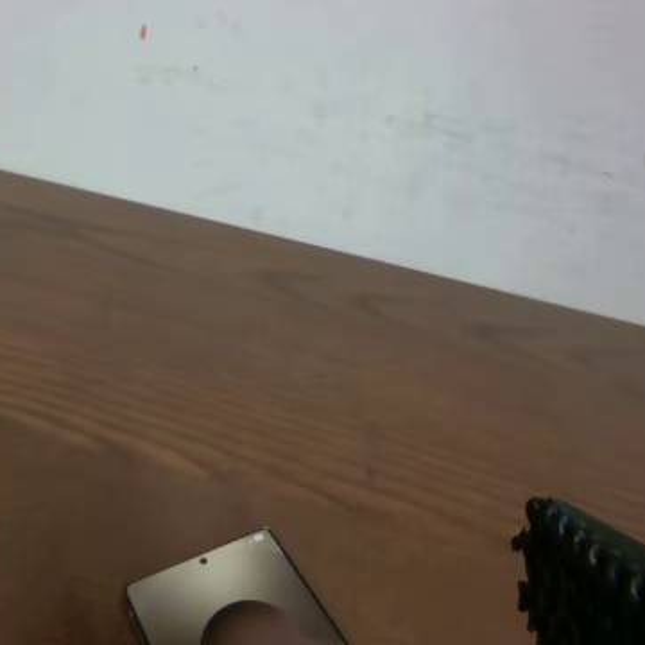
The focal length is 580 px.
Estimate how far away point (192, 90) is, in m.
0.564
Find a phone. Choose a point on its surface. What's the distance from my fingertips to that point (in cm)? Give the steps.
Where the fingertips would meet: at (240, 529), depth ≈ 9.5 cm
Phone: at (232, 597), depth ≈ 25.4 cm
Forward = object depth − fingertip depth = 25.4 − 9.5 = 15.9 cm
Right of the fingertips ≈ -0.6 cm
Down from the fingertips ≈ 8.7 cm
Total distance = √(forward² + right² + down²) = √(15.9² + (-0.6)² + 8.7²) = 18.1 cm
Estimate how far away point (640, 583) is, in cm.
6.8
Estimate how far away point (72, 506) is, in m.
0.290
